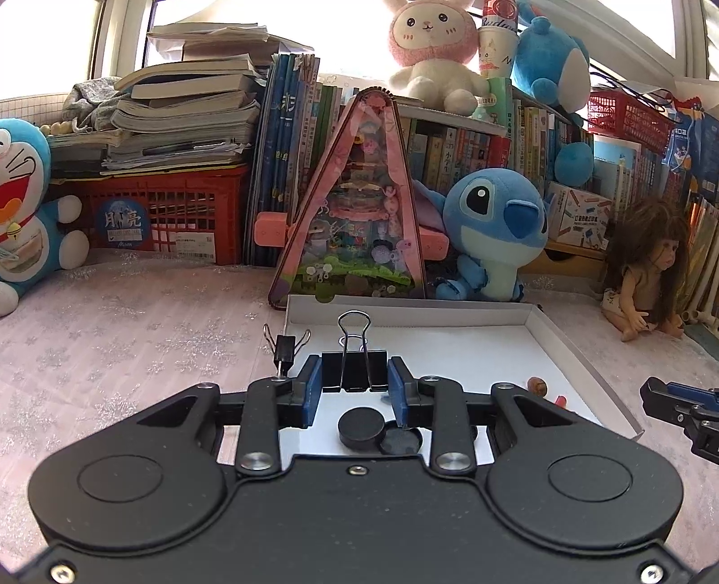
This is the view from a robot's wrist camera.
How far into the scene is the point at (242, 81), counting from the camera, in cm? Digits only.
33.4

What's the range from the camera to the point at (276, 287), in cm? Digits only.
36.7

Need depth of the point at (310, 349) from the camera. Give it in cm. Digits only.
31.4

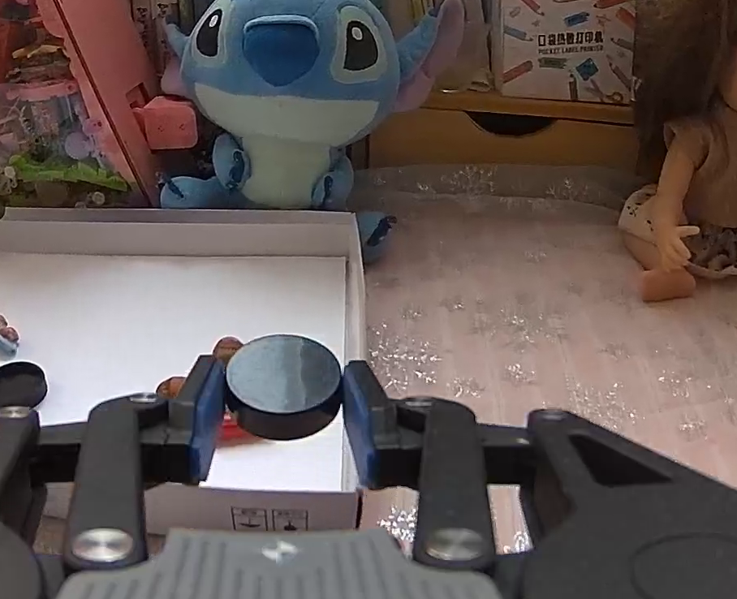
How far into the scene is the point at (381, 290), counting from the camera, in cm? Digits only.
37.6

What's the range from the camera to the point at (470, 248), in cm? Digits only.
42.4

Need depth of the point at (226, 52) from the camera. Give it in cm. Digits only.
35.3

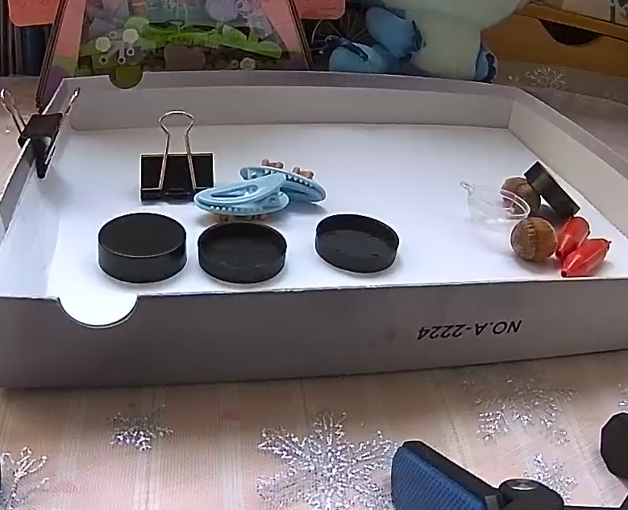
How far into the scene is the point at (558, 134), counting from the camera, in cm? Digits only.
36.2

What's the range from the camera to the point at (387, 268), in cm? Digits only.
24.2

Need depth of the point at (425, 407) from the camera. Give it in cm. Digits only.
18.0

